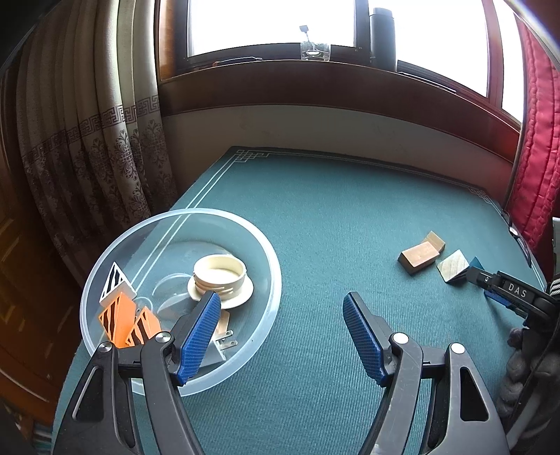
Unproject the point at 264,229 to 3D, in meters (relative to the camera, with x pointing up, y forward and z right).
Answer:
(0.010, 0.292, -0.021)

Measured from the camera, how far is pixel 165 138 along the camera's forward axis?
21.04 inches

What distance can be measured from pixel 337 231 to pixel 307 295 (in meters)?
0.112

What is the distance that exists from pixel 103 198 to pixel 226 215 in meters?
0.680

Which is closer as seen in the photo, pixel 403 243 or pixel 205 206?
pixel 403 243

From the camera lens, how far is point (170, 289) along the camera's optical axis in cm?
21.2

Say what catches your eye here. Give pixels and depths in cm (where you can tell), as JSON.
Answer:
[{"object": "white striped triangle", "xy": [115, 284], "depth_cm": 17.7}, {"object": "white plug adapter", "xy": [218, 345]}, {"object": "clear bowl", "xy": [269, 266]}, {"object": "blocks", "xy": [419, 256], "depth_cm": 23.1}]

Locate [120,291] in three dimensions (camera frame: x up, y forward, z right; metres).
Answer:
(-0.059, 0.179, -0.171)

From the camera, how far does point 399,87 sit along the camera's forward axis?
1.138ft

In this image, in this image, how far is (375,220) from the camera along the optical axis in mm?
306

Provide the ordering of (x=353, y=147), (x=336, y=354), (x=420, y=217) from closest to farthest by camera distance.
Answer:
(x=336, y=354) → (x=420, y=217) → (x=353, y=147)

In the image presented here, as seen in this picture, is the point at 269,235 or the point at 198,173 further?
the point at 198,173

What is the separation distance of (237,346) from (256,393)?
0.044 meters

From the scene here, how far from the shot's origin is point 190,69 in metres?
0.457

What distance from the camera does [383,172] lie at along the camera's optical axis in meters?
0.431

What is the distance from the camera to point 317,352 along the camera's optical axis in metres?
0.168

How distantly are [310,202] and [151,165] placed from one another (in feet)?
1.621

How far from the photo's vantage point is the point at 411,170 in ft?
1.477
